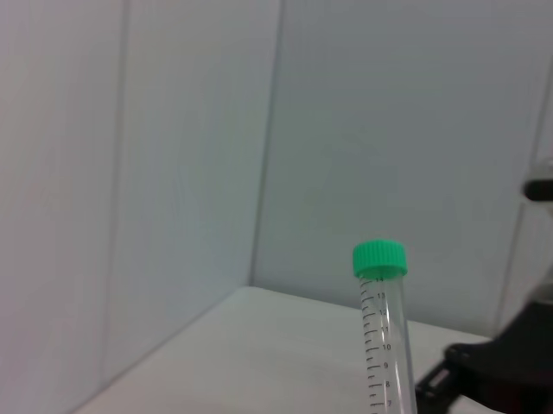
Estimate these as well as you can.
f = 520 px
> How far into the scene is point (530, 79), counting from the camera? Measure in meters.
Approx. 0.702 m
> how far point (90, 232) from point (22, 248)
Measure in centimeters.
Approx. 7.6 cm
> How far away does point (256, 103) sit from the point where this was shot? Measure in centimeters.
Approx. 76.0 cm
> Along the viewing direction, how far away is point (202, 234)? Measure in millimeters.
Approx. 672 mm
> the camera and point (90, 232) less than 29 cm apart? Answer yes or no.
No
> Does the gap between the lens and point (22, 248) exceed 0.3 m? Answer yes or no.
Yes
